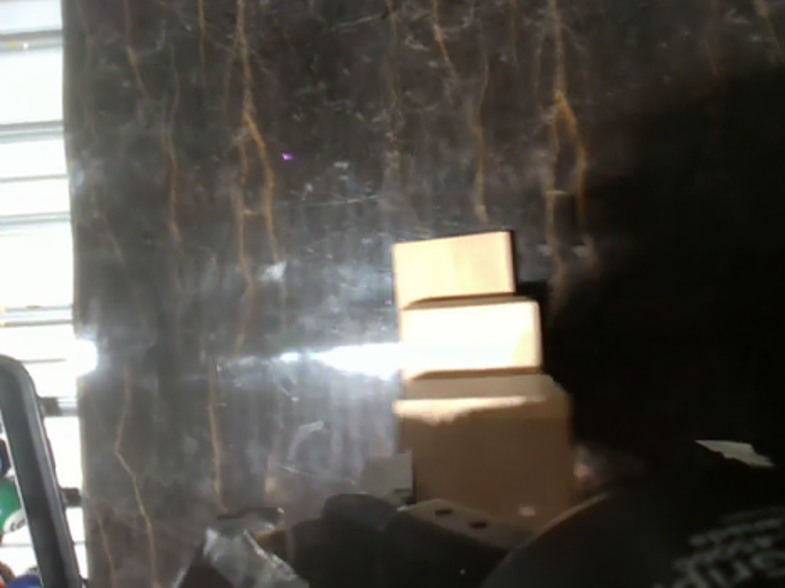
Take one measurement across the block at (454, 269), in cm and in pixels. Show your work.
Real span ~ 4.8 cm
Endpoints: (394, 276), (511, 263)
Span in the image = sqrt((511 - 394)**2 + (276 - 263)**2) = 118 px
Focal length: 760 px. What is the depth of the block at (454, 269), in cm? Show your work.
Depth = focal length * real span / span in the image = 760 * 4.8 / 118 = 30.9 cm
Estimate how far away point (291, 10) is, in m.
0.364
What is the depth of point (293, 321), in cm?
36.3
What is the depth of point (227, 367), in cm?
36.5
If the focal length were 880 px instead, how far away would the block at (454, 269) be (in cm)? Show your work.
Depth = focal length * real span / span in the image = 880 * 4.8 / 118 = 35.8 cm
